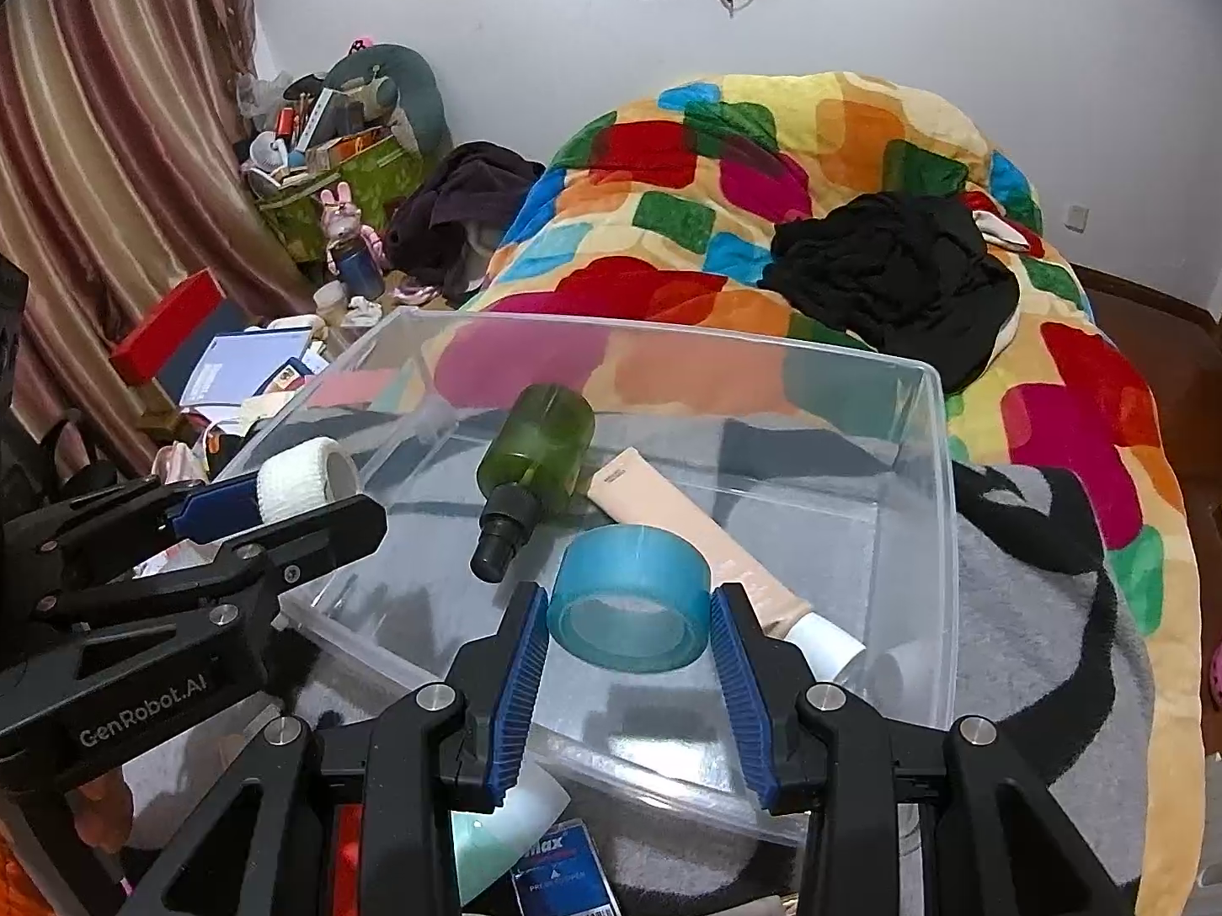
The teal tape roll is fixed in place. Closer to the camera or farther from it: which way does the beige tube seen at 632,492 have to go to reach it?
Closer.
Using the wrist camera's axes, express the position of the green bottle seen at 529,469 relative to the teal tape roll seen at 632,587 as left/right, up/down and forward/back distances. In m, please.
Left 0.039 meters, up 0.026 meters, forward 0.095 meters.
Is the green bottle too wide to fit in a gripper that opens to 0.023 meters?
Yes.
